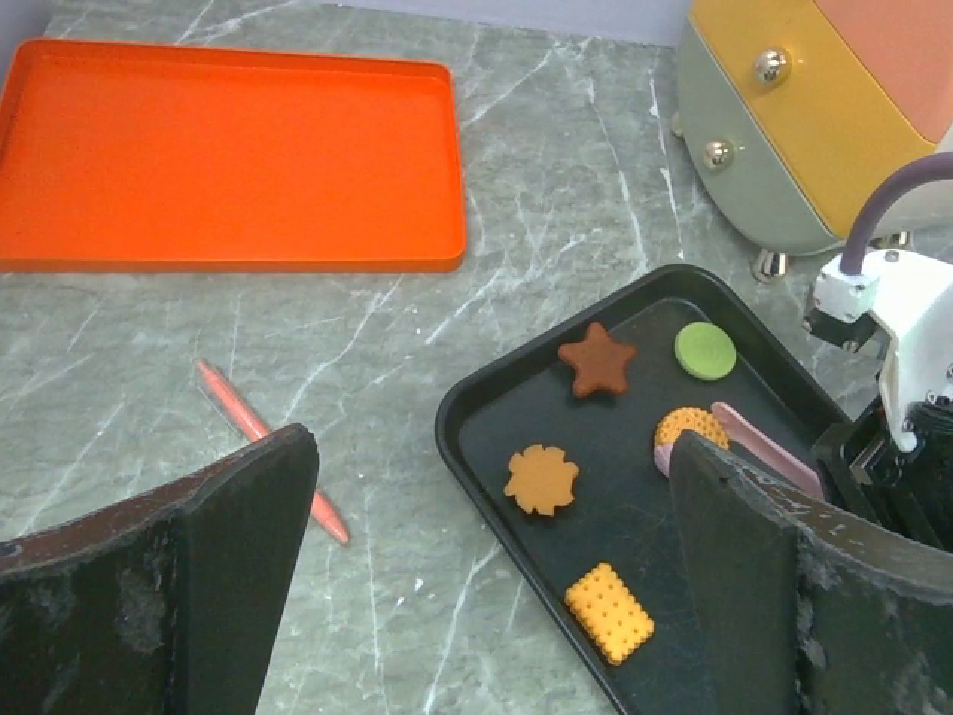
The orange box at column 182, row 157 sits, compared with the black tray at column 511, row 408, to the left in the photo.
Along the image's vertical axis, the orange box at column 182, row 157 is displaced from the black tray at column 511, row 408 in this direction: up.
The side of the image the brown star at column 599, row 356 must move toward to reach the orange box at column 182, row 157 is the left.
With the camera unmoved, the horizontal direction the green round must move in to be centred is left.
